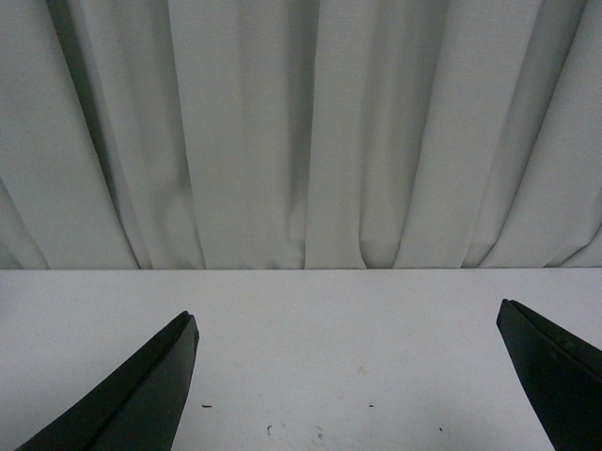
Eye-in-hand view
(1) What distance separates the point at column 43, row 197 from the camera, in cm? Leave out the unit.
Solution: 47.2
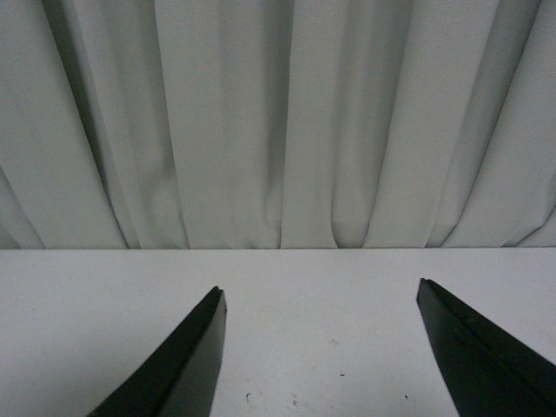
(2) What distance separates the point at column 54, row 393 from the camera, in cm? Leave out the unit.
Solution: 34.9
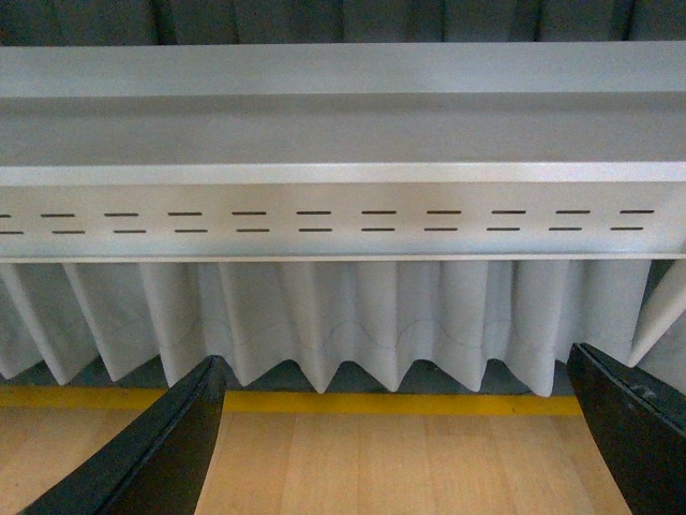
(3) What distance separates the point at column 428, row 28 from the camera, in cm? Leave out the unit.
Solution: 53.7
